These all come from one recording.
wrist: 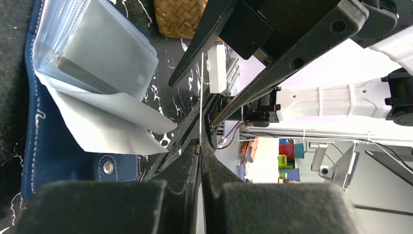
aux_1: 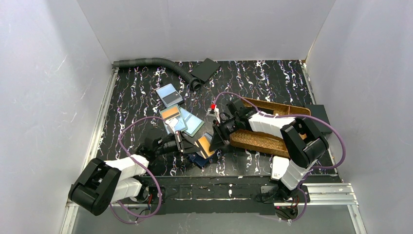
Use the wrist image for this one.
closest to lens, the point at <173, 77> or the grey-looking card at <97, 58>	grey-looking card at <97, 58>
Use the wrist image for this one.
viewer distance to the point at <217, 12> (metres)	0.155
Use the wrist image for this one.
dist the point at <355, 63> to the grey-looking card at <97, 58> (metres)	0.750
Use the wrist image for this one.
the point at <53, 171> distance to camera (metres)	0.128
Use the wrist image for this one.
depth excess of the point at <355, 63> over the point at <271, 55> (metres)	0.449
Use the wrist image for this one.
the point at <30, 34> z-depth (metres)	0.128
